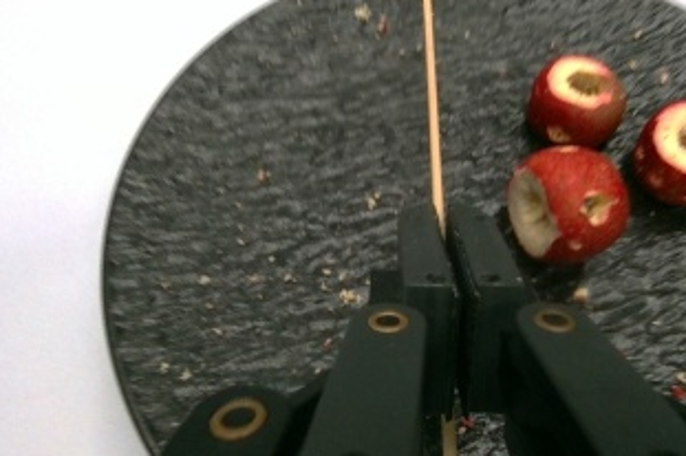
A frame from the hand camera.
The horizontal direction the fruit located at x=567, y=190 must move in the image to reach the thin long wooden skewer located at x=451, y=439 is left.
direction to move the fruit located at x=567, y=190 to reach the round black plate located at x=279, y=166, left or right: left
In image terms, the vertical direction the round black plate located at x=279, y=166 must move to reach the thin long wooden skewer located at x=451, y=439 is down.
